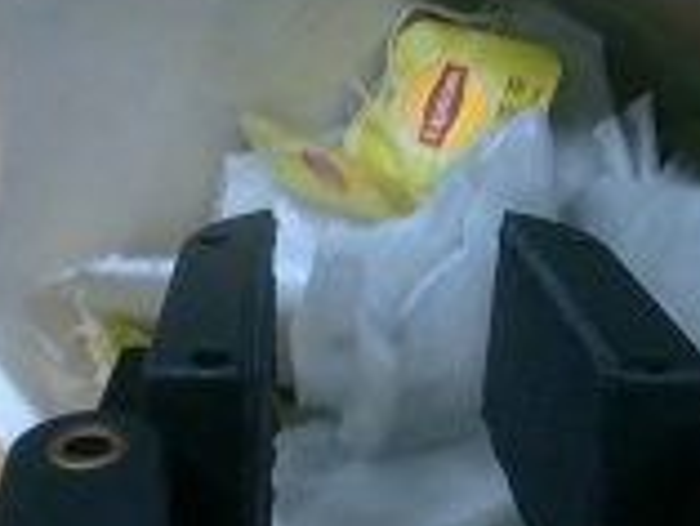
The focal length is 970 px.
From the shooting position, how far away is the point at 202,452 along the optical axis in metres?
0.073

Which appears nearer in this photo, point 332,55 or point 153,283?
point 153,283

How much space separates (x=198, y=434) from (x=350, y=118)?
0.365 ft

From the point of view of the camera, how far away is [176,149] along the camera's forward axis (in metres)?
0.152

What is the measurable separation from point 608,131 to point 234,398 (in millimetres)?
112

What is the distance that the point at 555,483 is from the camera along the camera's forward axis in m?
0.084

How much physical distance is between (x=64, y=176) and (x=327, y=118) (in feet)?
0.174

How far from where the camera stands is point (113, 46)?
130 millimetres

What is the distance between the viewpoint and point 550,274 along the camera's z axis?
0.091 meters

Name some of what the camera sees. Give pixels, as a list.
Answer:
- crumpled white tea bag (376, 305)

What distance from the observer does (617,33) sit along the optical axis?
0.187 m

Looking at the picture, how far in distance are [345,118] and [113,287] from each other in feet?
0.182

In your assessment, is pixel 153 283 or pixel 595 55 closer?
pixel 153 283

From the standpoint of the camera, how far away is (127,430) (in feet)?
0.234

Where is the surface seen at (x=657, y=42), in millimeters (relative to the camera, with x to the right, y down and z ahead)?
(58, -42, 186)

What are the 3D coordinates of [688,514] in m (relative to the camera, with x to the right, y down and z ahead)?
(0.026, 0.020, 0.077)

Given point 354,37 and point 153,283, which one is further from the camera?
point 354,37

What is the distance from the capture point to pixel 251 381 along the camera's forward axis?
73 mm
